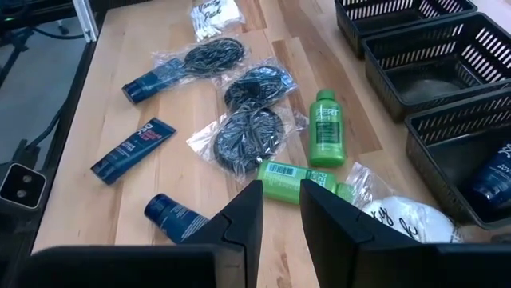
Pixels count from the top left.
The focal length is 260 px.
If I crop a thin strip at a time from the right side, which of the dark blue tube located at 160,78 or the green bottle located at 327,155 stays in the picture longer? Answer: The dark blue tube
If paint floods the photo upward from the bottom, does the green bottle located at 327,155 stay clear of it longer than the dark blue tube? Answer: No
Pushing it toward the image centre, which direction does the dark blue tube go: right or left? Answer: Right
